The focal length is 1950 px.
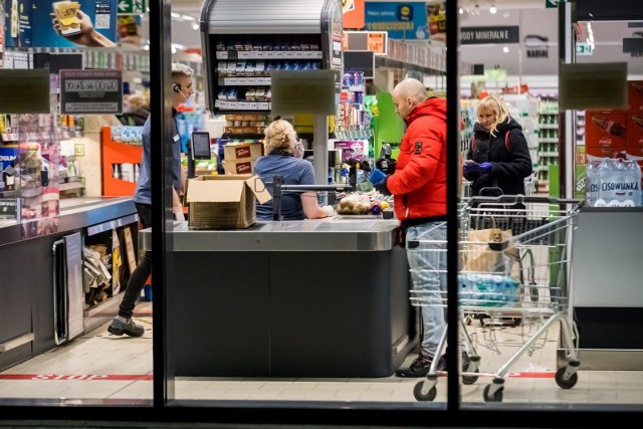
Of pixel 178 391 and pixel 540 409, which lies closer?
pixel 540 409

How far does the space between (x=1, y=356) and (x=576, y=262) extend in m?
3.47

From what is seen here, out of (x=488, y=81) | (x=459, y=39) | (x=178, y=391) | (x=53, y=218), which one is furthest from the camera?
(x=488, y=81)

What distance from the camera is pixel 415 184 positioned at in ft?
35.2

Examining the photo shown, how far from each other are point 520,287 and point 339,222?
1823 mm

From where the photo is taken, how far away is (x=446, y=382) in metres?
9.60

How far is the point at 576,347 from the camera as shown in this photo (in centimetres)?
1099

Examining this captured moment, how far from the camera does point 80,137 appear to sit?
16.2m

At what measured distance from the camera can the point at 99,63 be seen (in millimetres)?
27229

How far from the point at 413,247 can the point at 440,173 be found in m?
0.76

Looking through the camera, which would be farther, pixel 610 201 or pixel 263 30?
pixel 263 30

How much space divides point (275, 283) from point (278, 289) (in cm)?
4

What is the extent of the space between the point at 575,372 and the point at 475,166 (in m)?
3.67

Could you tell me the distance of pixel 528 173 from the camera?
13905mm

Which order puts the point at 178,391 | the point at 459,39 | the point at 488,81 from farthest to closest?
the point at 488,81 → the point at 178,391 → the point at 459,39

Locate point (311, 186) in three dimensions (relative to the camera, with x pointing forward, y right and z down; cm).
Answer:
(1146, -6, -17)

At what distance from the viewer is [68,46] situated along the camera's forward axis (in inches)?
492

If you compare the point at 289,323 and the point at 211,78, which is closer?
the point at 289,323

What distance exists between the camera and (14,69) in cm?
1009

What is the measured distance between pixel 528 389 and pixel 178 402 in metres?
2.19

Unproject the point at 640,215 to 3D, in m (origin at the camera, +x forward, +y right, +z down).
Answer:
(10.99, 1.80, 0.01)

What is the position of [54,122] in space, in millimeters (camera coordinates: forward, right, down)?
(13007, -1782, -617)

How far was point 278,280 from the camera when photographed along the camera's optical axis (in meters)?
11.0
